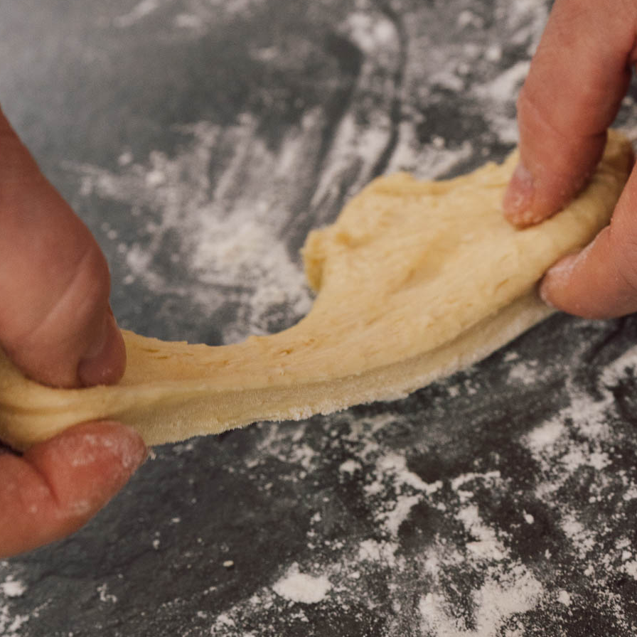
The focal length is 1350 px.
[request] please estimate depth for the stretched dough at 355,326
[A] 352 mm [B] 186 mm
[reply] A
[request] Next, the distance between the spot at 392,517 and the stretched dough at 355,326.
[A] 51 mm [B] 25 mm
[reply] A
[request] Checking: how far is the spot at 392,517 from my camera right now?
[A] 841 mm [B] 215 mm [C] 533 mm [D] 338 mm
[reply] D
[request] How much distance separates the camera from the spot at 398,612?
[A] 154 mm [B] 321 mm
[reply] B
